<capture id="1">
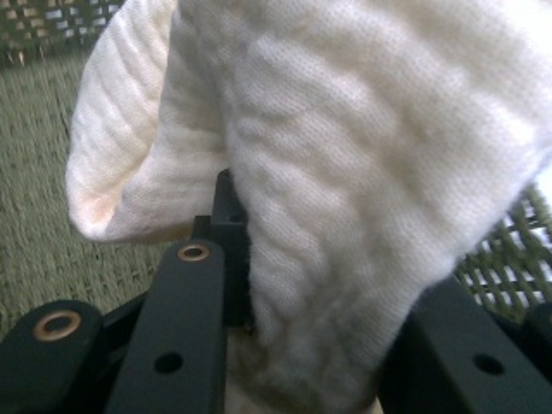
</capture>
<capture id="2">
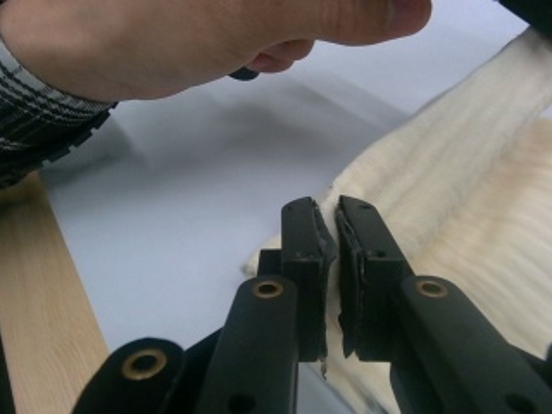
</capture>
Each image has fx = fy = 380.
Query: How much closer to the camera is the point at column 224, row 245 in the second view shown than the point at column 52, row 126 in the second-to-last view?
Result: 77 millimeters
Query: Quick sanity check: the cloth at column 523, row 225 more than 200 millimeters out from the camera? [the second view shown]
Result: no
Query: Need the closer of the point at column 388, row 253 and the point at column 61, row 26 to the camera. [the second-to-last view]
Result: the point at column 388, row 253
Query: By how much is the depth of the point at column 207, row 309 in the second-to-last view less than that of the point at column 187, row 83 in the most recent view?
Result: 87 millimeters
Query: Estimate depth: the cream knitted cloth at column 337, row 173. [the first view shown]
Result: approximately 68 millimeters
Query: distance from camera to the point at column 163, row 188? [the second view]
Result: approximately 203 millimeters
